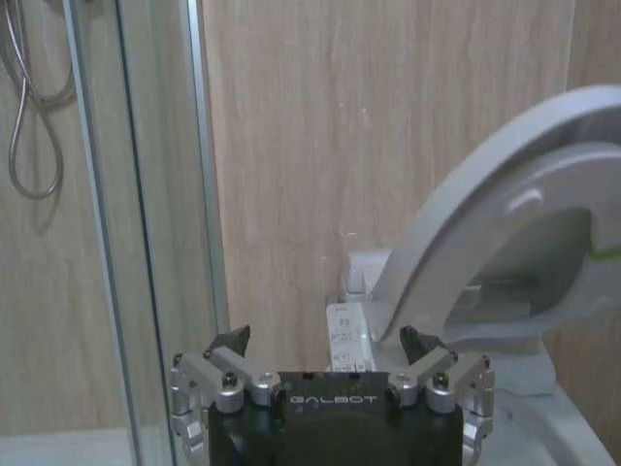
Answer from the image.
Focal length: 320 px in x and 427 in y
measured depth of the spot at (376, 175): 0.968 meters.
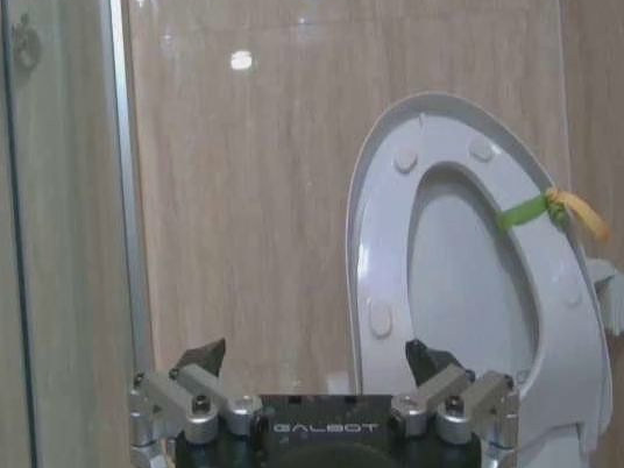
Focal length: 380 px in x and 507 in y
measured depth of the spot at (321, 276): 0.901 meters.
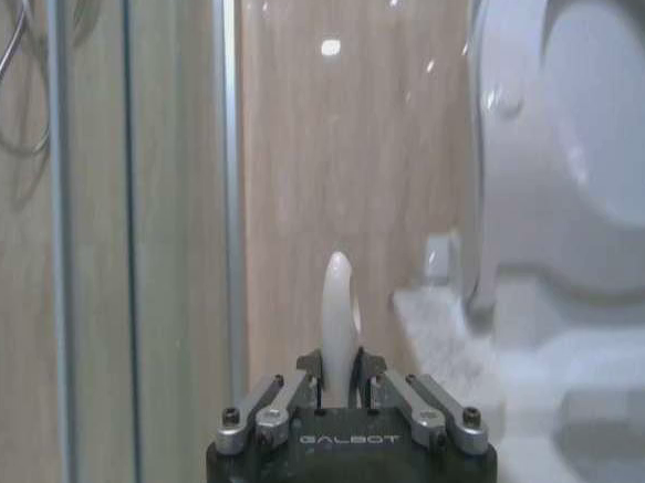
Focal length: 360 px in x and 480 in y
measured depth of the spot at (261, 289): 0.784 meters.
